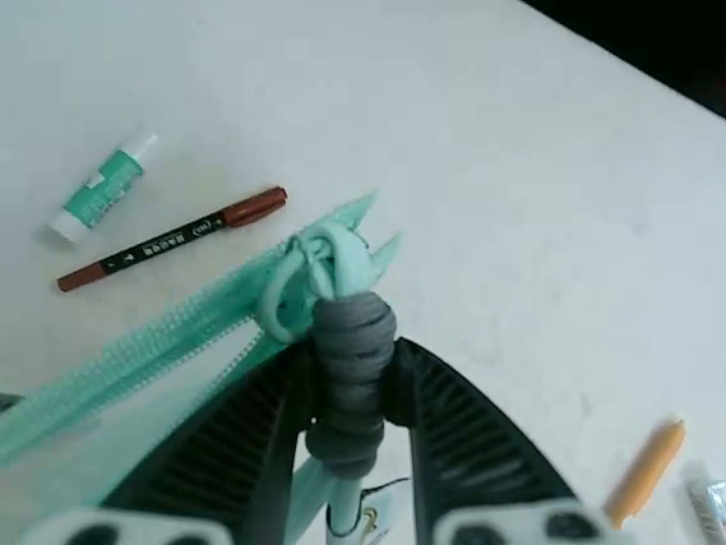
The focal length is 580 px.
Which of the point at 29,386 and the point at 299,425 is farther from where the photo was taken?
the point at 29,386

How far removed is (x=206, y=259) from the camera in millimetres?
347

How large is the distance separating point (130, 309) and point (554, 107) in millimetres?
313

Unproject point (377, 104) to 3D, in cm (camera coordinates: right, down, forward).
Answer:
(1.0, -11.6, 39.6)

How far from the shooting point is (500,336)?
1.180 feet

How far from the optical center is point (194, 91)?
15.04 inches

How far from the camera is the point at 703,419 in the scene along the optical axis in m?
0.362

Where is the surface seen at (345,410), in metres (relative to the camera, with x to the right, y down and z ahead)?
(-0.004, 0.031, 0.132)

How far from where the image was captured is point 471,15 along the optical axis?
0.425m

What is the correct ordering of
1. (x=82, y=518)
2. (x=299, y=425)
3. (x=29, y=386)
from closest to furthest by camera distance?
(x=82, y=518)
(x=299, y=425)
(x=29, y=386)

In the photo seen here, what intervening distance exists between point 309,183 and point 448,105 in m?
0.115

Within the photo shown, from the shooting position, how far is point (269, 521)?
0.097 meters

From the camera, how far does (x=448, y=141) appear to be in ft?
1.293

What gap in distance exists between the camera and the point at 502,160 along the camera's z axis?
39.5 centimetres

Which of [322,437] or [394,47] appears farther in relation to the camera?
[394,47]

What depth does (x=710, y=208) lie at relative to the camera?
0.403 meters

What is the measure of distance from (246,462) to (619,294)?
0.339 meters

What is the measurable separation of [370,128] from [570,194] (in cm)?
14.3

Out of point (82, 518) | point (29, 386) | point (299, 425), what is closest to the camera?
point (82, 518)

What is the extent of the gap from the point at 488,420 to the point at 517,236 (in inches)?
11.46

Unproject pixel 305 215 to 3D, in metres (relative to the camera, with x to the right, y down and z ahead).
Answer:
(-0.036, -0.036, 0.365)

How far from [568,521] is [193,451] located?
5.9 cm
